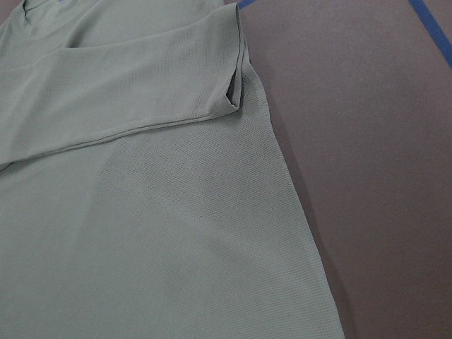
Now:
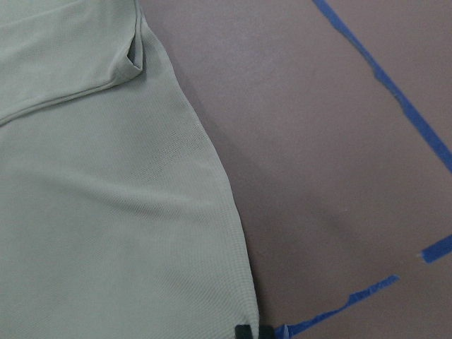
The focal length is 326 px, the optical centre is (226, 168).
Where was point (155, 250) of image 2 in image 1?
[229, 291]
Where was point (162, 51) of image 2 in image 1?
[260, 88]
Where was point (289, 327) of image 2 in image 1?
out of view
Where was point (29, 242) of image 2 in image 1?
[124, 253]
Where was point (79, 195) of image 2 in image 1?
[169, 220]
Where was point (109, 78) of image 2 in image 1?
[207, 112]
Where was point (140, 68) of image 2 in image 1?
[236, 107]
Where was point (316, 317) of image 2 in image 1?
out of view
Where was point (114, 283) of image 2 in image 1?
[190, 311]
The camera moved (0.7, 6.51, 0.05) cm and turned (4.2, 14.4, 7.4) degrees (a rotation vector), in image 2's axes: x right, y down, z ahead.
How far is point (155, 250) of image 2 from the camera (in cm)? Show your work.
Same point in image 1: (229, 291)
Lens distortion: small
Without the rotation = (229, 291) rotated by (-4.2, -14.4, -7.4) degrees = (163, 326)
Shift in y = 326 - 250 = 76 px
Pixels from centre = 326 - 168 = 158 px
Depth = (focal length * move down - pixels from centre * move ahead) / shift = (326 * 6.51 - 158 * 0.05) / 76 = (2122.26 - 7.9) / 76 = 2114.36 / 76 = 27.8 cm
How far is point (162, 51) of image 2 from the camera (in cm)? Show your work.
Same point in image 1: (260, 88)
Lens distortion: small
Without the rotation = (260, 88) rotated by (-4.2, -14.4, -7.4) degrees = (169, 114)
Shift in y = 114 - 51 = 63 px
Pixels from centre = 114 - 168 = -54 px
Depth = (focal length * move down - pixels from centre * move ahead) / shift = (326 * 6.51 - (-54) * 0.05) / 63 = (2122.26 - (-2.7)) / 63 = 2124.96 / 63 = 33.7 cm
